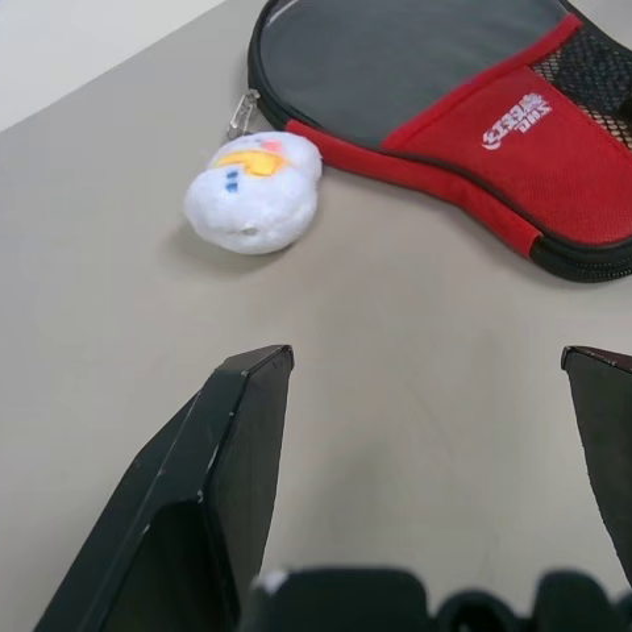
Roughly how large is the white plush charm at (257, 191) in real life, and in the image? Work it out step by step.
Actual size ≈ 5.0 cm
Edges: (192, 184), (316, 199)
Size in the image = √((316 − 192)² + (199 − 184)²) = 125 px
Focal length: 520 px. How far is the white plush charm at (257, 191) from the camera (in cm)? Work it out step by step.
Distance = focal length × actual size / size in the image = 520 × 5.0 / 125 = 20.8 cm
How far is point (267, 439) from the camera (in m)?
0.081
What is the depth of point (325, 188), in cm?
24.8
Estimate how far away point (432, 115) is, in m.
0.246
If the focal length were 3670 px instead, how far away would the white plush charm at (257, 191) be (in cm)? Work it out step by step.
Distance = focal length × actual size / size in the image = 3670 × 5.0 / 125 = 146.8 cm
